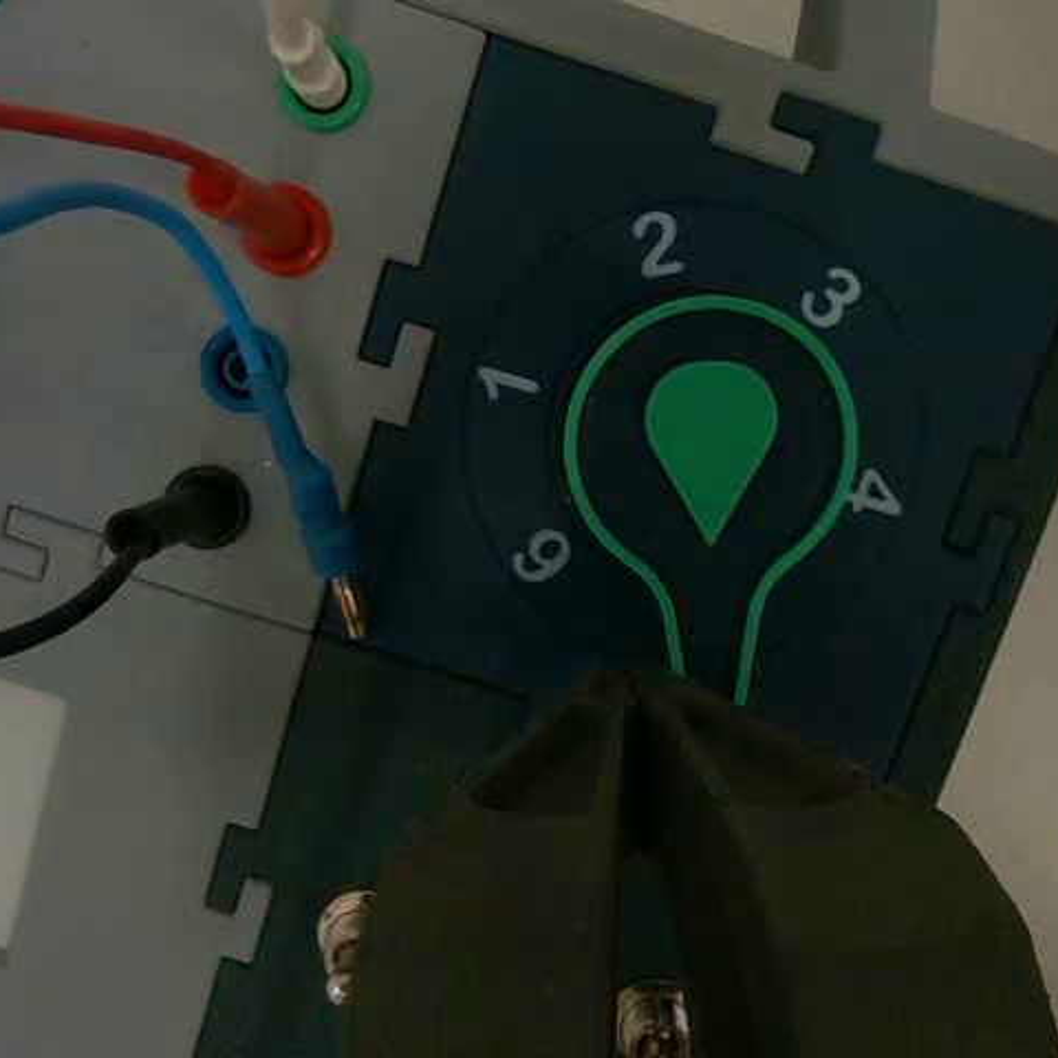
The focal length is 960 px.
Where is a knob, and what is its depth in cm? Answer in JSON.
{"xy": [710, 452], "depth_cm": 13.4}
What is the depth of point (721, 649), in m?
0.156
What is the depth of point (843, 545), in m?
0.155
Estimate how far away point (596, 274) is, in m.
0.150
